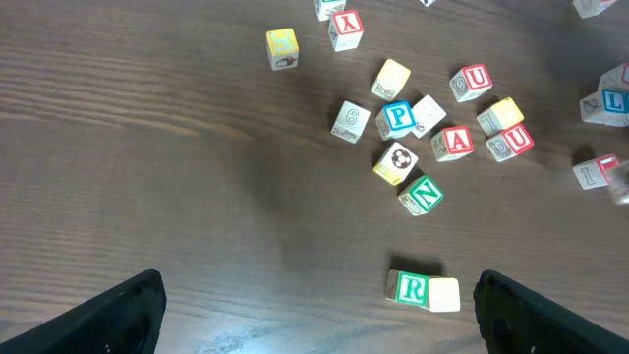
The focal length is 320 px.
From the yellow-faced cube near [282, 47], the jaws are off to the right as seen in the photo.
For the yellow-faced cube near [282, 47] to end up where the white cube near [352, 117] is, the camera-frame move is 7.3 cm right, 7.6 cm down and 0.9 cm back.
